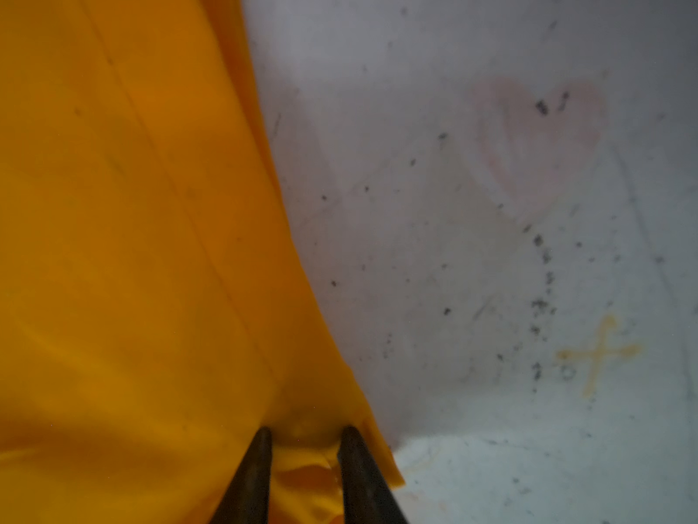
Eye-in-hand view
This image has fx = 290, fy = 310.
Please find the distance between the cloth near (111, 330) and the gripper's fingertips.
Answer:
6.5 cm.
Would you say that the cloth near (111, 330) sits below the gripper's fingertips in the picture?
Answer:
No.
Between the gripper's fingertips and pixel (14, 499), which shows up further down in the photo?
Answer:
Pixel (14, 499).
